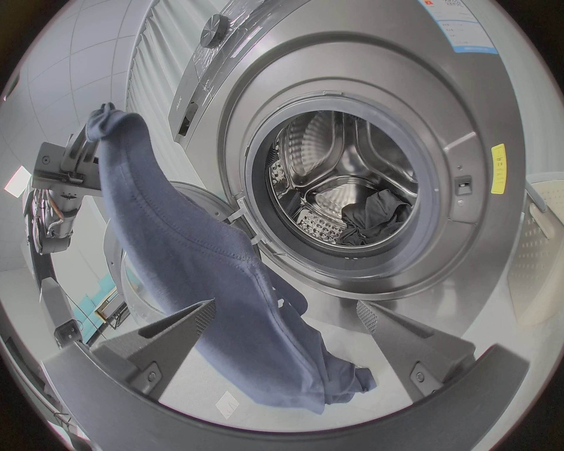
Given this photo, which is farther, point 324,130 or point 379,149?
point 324,130

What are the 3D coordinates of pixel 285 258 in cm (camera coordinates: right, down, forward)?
(0.8, 8.5, 38.5)

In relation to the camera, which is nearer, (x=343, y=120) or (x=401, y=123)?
(x=401, y=123)

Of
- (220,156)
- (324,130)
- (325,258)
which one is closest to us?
(220,156)

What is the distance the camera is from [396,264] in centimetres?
20.5

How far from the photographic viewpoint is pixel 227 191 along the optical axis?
34.5 centimetres

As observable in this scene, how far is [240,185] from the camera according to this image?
12.57 inches

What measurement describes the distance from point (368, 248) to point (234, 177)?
12.86 inches

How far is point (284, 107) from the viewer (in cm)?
16.6

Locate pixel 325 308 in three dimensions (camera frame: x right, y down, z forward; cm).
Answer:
(12.8, 24.6, 40.7)

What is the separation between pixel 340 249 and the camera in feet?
1.141

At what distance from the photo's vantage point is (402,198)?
1.195 ft

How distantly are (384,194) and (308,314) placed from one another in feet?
1.579

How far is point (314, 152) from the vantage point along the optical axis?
0.463 meters

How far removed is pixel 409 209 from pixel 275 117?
1.223 ft

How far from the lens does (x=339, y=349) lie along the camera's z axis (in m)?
0.395

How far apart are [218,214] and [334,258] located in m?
0.277
